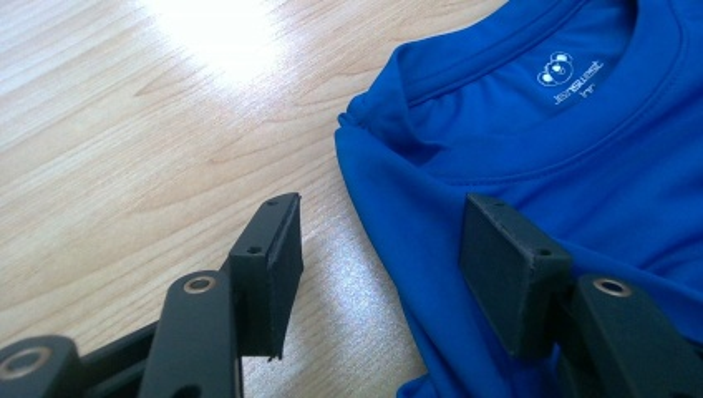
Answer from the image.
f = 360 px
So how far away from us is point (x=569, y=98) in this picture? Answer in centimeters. The camera is 11.8 centimeters from point (x=569, y=98).
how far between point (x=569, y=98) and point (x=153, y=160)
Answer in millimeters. Best guess: 152 millimeters.
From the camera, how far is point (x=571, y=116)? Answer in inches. It's 4.3 inches away.
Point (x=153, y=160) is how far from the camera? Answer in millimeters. Depth: 140 millimeters.
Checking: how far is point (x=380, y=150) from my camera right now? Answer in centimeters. 10.9 centimeters or so.
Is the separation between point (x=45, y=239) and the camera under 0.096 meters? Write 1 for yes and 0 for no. 0
